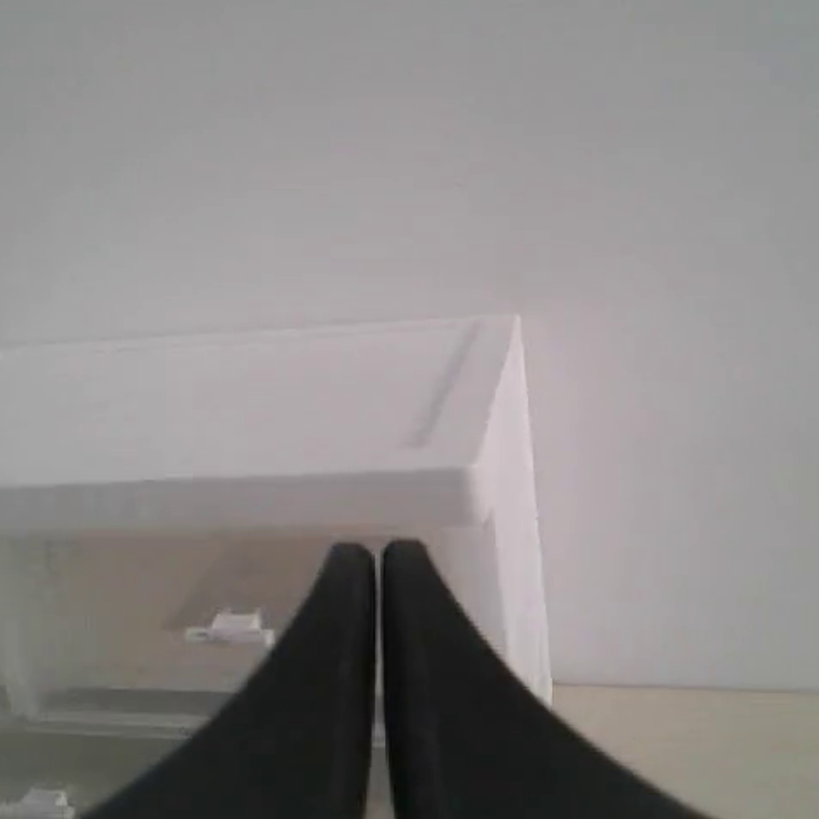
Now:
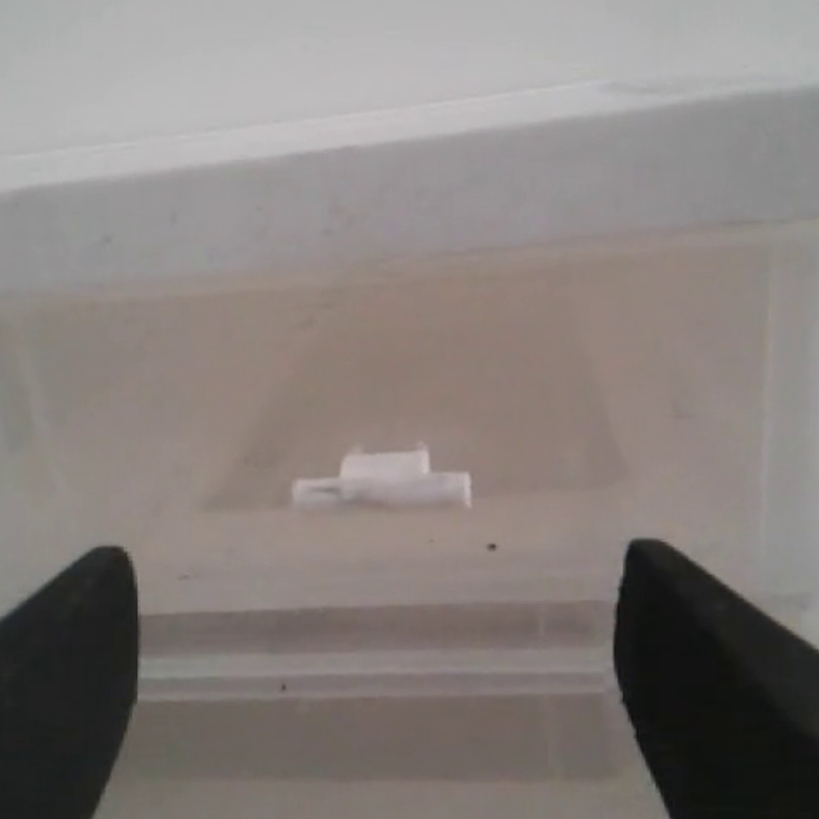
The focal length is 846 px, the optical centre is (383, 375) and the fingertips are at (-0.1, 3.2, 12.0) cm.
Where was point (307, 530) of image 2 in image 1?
[197, 651]
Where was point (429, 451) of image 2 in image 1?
[260, 613]
